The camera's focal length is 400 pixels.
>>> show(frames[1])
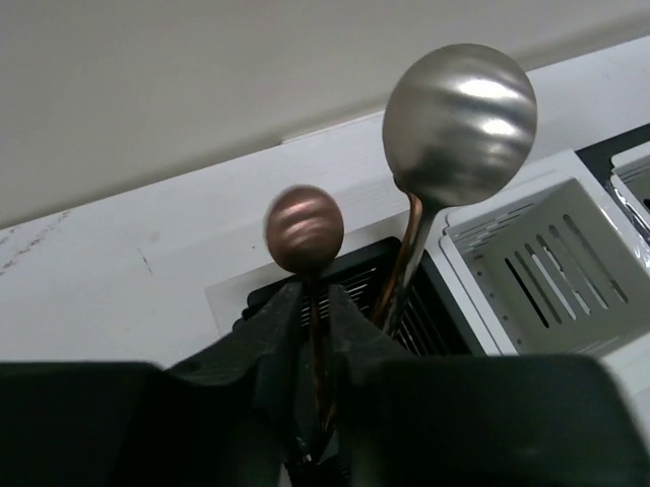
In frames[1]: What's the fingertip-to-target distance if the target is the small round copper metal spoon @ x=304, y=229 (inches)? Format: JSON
{"value_in": 1.0}
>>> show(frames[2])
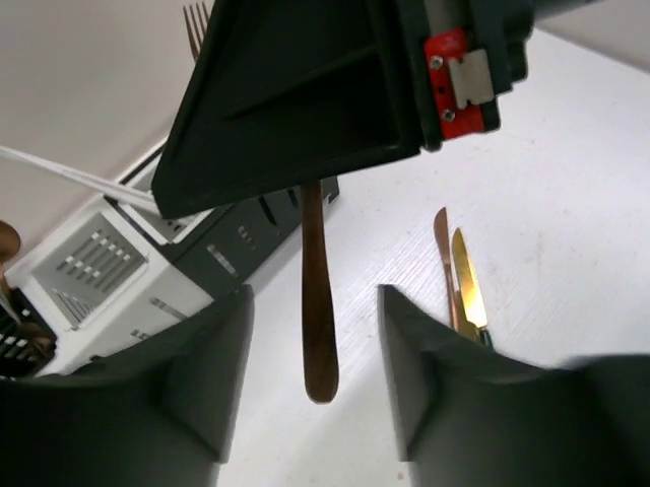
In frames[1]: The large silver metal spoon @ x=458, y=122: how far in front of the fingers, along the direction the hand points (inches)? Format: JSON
{"value_in": 1.0}
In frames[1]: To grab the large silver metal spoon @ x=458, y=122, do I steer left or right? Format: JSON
{"value": "right"}
